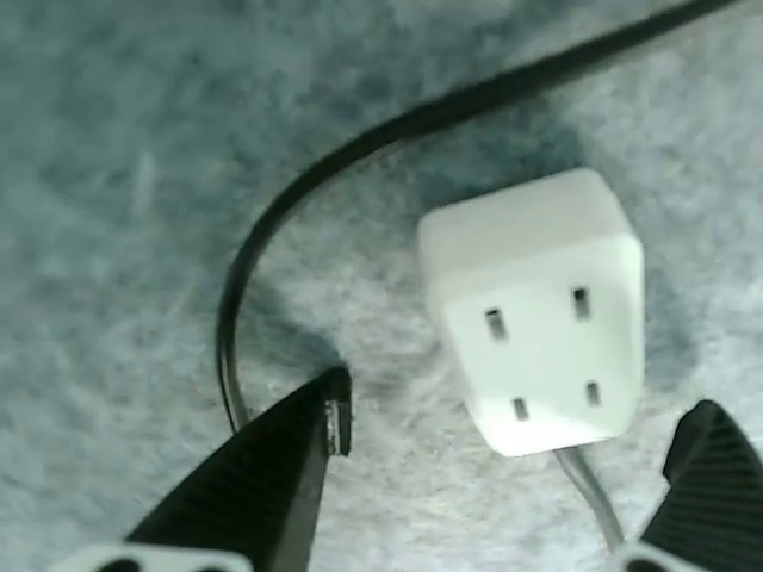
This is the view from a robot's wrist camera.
> What's the range from the camera to the outlet socket? I need it in mm.
84mm
> Estimate the outlet socket's real width, not how big it looks in the image. I need it in mm.
32mm
